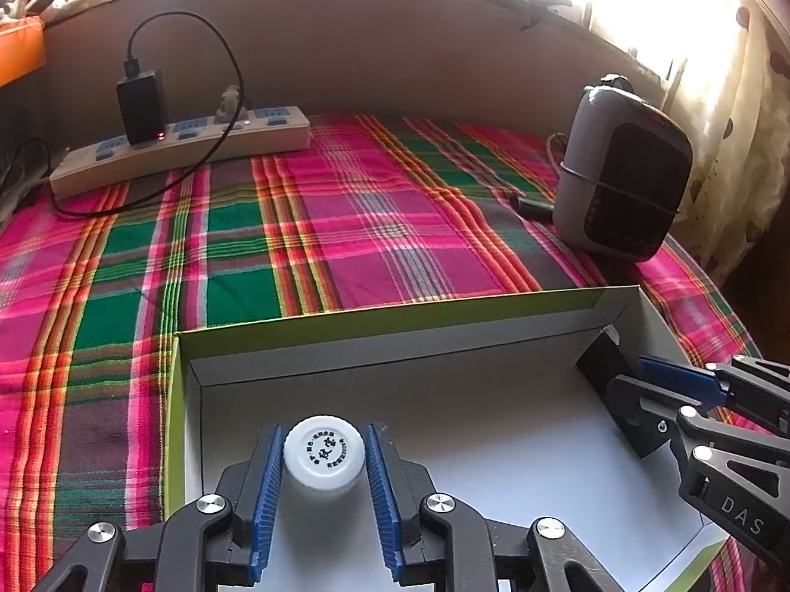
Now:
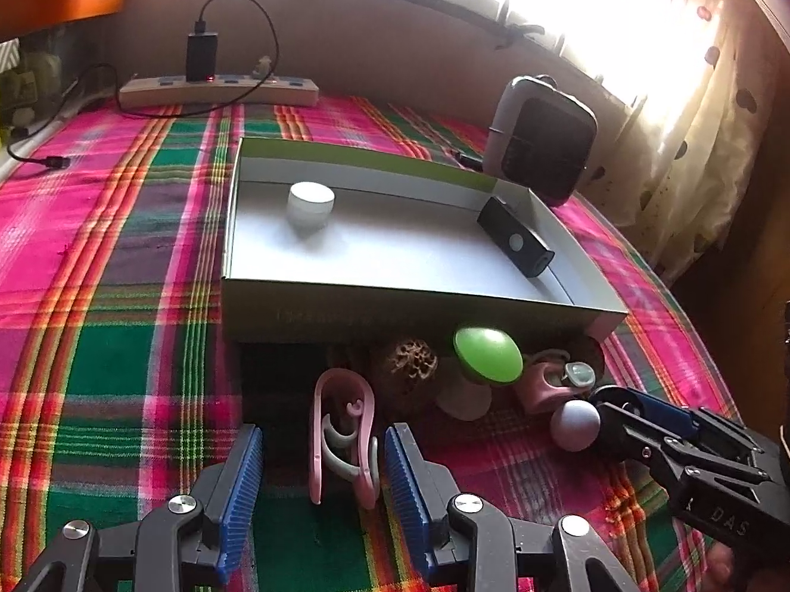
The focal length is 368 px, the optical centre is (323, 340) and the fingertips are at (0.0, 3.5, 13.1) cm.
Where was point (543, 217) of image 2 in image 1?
[658, 335]
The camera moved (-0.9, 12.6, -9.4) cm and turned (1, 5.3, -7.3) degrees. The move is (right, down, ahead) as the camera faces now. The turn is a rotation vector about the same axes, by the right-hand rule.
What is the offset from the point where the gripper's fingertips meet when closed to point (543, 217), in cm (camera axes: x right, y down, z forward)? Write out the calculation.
Same point in image 1: (658, 335)
Lens distortion: too large to triangulate
Estimated depth ≈ 25.1 cm
Right of the camera ≈ 18.0 cm
Down from the camera ≈ -10.1 cm
Offset = (right, down, depth) - fingertips = (18.0, -10.1, 25.1) - (0.0, 3.5, 13.1) = (18.0, -13.6, 12.0) cm
Between the fingers? no
